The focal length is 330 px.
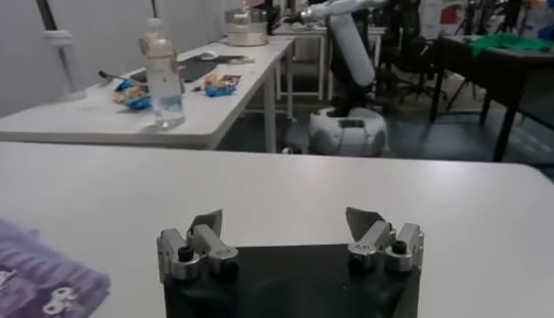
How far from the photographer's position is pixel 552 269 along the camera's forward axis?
0.327m

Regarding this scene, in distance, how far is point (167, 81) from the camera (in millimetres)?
732

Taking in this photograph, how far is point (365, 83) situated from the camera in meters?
2.180

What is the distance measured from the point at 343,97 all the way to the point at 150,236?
2.189m

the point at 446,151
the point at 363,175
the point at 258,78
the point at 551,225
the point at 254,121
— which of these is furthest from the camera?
the point at 254,121

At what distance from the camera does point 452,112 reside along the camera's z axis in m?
3.205

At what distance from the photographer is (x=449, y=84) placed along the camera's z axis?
3.984 metres

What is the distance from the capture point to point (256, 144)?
2688 mm

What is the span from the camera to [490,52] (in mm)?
1961

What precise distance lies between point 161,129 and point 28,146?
0.259m

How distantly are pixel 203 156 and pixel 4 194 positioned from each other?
0.306m

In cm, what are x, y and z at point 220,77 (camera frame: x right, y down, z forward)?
(-21.7, -31.5, 128.2)

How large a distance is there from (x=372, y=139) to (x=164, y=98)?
171.3 centimetres

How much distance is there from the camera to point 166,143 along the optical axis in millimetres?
732

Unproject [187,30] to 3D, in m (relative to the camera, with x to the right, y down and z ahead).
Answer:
(-0.966, -1.386, 3.592)

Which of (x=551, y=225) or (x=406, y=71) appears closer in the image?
(x=551, y=225)
